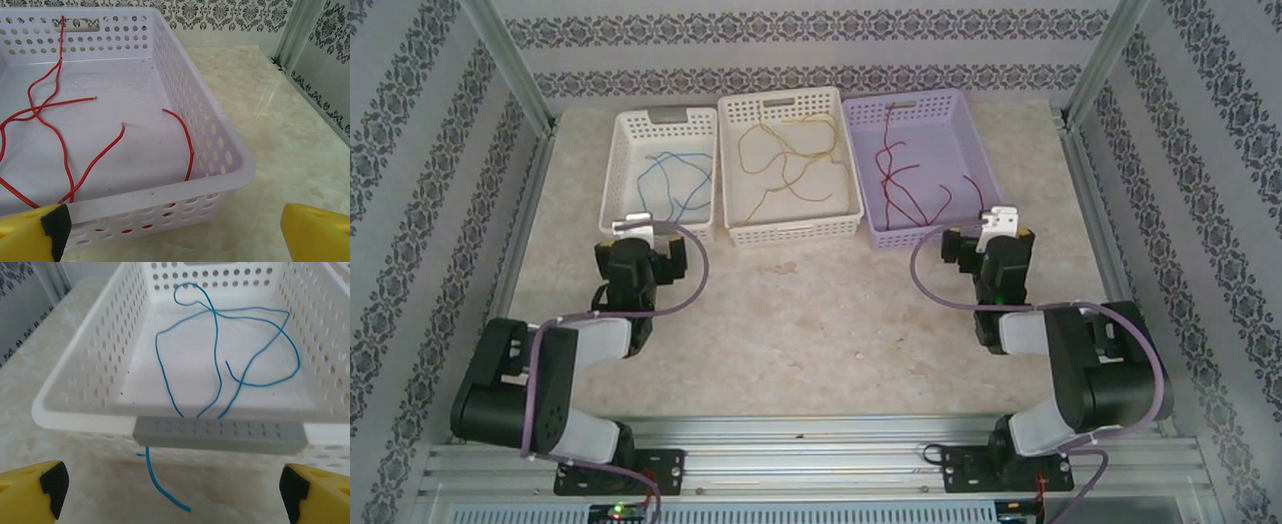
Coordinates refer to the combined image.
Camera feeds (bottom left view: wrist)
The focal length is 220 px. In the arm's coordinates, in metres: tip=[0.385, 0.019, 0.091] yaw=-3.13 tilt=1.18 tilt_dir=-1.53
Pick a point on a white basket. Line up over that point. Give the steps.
White basket: pixel (82, 398)
Spot straight below the gripper: (180, 515)
Offset right in the image ≈ -0.072 m
Offset up in the image ≈ 0.070 m
Image right, in the arm's axes = (cos(yaw), sin(yaw)) = (cos(-3.13), sin(-3.13)) = (-1.000, -0.012)
Image up, in the arm's axes = (-sin(yaw), cos(yaw)) = (0.012, -1.000)
Move = offset right × image right + offset up × image up = -0.072 × (-1.000, -0.012) + 0.070 × (0.012, -1.000) = (0.073, -0.069) m
Goal = tip + move = (0.385, 0.019) + (0.073, -0.069) = (0.458, -0.050) m
Distance to move = √(0.073² + (-0.069)²) = 0.100 m
Lined up already (within 0.02 m)? 0.100 ≥ 0.02, so no
